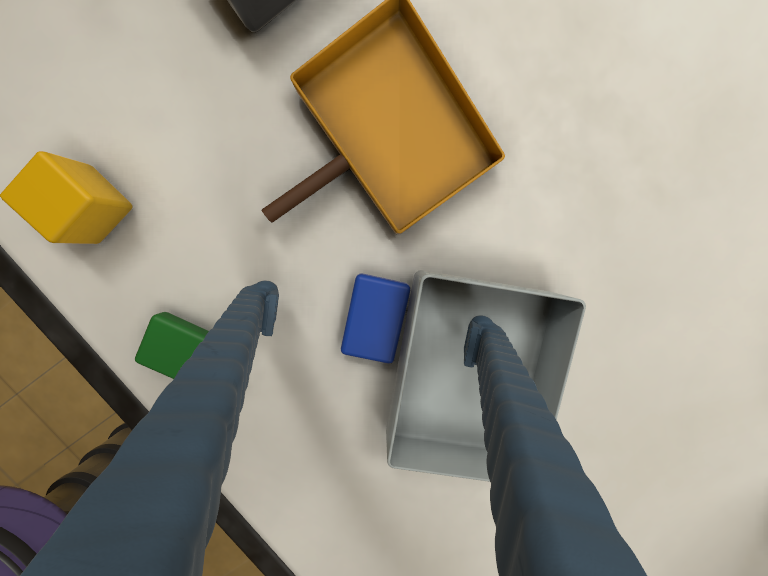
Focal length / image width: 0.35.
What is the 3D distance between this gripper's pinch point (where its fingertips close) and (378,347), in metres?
0.032

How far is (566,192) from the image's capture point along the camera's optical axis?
1.035ft

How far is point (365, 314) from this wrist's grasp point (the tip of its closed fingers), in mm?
12

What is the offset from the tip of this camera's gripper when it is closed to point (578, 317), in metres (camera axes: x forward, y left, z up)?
(-0.020, -0.198, 0.005)

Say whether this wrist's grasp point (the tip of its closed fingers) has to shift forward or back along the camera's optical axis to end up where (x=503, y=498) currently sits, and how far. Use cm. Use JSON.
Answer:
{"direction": "back", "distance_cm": 20.9}

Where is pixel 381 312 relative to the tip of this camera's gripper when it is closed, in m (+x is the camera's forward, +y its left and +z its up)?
(0.006, -0.008, 0.008)

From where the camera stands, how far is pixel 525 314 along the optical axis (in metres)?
0.330

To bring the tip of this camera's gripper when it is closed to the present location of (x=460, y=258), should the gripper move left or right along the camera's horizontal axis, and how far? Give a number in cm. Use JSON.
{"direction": "right", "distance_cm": 9.6}

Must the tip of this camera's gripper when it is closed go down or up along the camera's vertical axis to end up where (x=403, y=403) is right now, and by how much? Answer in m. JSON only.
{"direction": "down", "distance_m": 0.101}

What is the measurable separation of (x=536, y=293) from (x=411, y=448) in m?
0.214

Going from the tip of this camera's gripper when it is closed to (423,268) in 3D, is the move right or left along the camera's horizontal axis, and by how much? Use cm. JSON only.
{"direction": "right", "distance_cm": 5.5}

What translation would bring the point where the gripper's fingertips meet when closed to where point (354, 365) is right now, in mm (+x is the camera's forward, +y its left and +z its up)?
(37, 23, -56)

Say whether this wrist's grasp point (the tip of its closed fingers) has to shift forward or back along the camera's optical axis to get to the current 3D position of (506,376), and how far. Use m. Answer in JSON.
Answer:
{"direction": "back", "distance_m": 0.145}

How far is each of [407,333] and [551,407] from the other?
0.542 ft

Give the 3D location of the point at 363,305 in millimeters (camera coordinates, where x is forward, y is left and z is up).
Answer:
(306, 21, -18)

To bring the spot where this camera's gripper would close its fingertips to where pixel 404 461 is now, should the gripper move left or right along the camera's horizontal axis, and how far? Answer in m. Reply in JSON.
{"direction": "right", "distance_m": 0.032}

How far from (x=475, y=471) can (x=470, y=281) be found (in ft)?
0.665

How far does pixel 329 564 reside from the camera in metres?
0.372

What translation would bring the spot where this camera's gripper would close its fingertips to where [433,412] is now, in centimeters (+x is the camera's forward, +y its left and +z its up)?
(4.3, -6.9, -11.3)

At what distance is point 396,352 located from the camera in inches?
13.24
